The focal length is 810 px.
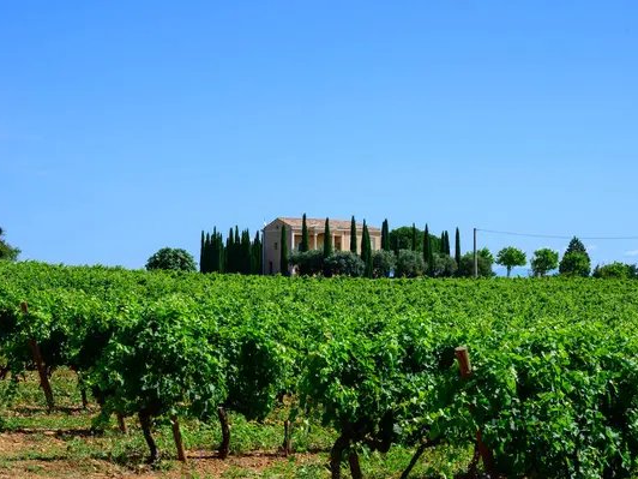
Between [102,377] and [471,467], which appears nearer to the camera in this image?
[471,467]

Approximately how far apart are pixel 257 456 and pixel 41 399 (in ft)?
18.1

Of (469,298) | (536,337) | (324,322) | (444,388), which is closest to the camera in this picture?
(444,388)

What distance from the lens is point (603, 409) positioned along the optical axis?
8.14m

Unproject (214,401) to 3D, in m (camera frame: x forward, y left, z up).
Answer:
(9.64, 1.26, -1.94)

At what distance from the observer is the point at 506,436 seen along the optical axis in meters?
6.96

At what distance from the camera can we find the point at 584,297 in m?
36.2

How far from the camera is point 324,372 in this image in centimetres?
740

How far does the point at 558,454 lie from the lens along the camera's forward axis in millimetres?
7304

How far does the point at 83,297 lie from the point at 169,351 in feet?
20.0

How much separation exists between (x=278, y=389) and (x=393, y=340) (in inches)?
113

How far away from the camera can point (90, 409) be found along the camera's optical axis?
46.3ft

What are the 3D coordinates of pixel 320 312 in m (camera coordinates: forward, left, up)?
(15.12, -0.03, -1.37)

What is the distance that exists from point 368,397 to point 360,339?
0.87m

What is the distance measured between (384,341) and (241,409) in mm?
3005

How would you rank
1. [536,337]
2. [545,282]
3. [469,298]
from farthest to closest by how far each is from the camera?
[545,282]
[469,298]
[536,337]

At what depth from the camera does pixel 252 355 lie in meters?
10.4

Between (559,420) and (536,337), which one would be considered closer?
(559,420)

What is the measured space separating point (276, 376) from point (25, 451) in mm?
3448

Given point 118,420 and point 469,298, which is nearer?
point 118,420

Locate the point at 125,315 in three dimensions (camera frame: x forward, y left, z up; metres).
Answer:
(10.81, 2.60, -1.02)

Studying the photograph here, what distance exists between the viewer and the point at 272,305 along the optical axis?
1348 cm

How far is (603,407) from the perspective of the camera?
8.15 meters
